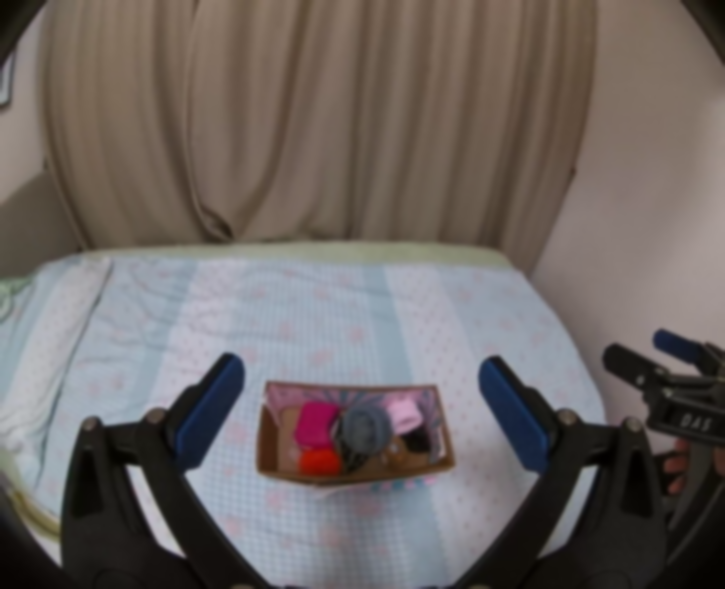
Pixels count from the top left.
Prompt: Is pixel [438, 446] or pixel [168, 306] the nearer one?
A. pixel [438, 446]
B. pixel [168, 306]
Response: A

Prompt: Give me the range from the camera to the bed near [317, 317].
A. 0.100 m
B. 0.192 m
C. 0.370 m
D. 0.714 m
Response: D

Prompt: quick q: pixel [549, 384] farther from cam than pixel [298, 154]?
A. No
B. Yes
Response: A

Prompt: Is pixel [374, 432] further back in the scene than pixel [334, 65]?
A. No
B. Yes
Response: A

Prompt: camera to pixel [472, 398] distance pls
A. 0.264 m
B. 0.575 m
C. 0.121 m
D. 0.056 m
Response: B

